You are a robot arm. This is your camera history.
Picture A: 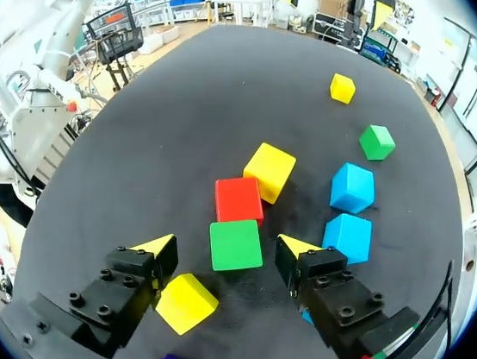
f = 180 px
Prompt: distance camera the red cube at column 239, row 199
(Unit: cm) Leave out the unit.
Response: 12.0

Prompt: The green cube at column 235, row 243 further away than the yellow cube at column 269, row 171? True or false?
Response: False

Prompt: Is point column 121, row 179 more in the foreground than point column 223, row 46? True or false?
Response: True

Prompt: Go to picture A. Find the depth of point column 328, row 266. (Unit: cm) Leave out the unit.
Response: 6.4

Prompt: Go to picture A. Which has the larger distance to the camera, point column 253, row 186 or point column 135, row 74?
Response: point column 135, row 74

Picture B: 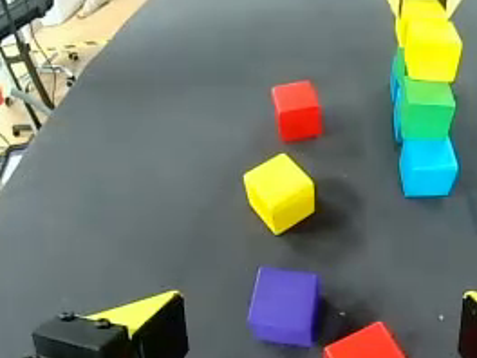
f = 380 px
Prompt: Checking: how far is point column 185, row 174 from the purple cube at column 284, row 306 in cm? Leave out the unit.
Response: 13.8

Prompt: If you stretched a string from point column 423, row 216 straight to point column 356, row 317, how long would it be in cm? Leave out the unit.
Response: 8.1

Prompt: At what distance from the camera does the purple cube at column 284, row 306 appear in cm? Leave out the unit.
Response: 17.1

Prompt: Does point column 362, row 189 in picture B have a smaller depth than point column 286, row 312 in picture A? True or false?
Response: False

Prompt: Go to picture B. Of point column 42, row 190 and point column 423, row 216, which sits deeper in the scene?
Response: point column 42, row 190

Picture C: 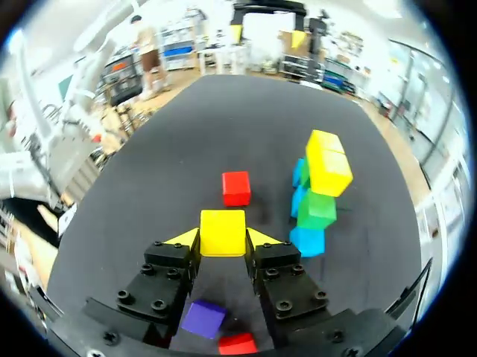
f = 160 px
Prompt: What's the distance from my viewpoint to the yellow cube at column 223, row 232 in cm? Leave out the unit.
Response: 10.1

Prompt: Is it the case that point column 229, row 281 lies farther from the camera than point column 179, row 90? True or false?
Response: False

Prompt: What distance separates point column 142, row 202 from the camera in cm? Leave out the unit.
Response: 19.7

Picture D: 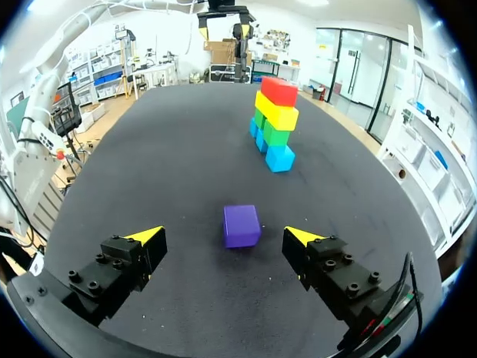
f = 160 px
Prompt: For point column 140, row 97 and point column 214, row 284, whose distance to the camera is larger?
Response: point column 140, row 97

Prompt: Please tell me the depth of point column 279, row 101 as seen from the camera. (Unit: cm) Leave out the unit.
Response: 19.0

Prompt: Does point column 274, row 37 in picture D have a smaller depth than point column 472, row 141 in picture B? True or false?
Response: False

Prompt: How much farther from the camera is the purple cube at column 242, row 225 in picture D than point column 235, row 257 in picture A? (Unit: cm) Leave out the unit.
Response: 3.5

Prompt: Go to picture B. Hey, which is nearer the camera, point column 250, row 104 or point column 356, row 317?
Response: point column 356, row 317

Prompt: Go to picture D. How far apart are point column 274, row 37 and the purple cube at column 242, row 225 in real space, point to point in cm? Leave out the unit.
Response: 520.0

